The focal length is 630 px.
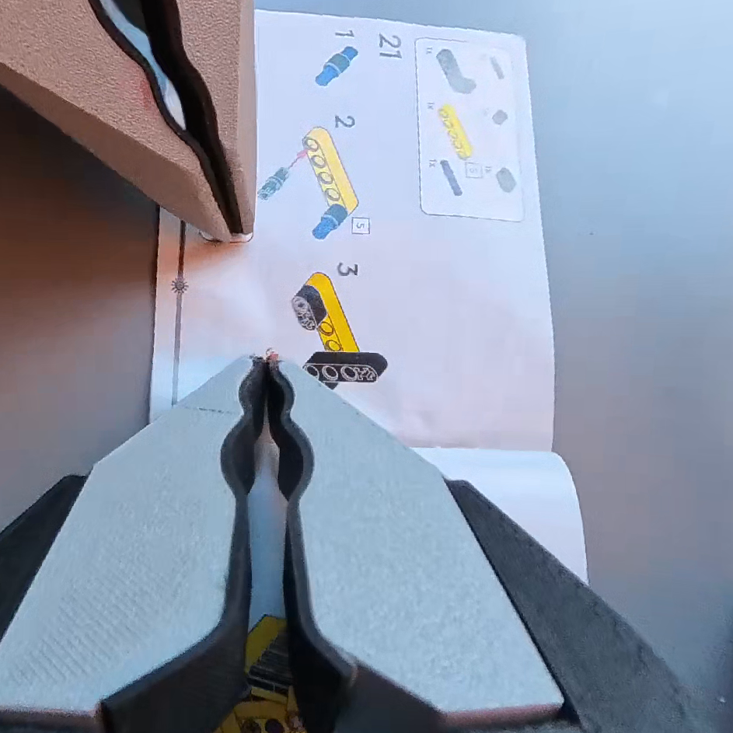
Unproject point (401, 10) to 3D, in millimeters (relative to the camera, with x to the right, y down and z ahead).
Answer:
(7, -100, 193)

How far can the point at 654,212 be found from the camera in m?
0.195

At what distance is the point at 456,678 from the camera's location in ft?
0.219

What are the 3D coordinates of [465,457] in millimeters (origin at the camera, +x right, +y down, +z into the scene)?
(22, 24, 158)

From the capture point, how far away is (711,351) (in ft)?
0.614

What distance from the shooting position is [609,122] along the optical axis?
20.0 centimetres

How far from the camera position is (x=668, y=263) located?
7.54 inches

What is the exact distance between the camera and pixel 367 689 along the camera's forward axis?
0.066m

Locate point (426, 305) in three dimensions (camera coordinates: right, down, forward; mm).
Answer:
(13, -14, 170)

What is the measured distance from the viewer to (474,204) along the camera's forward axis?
0.596ft

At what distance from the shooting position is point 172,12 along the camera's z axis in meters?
0.121

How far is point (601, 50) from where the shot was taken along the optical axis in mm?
206
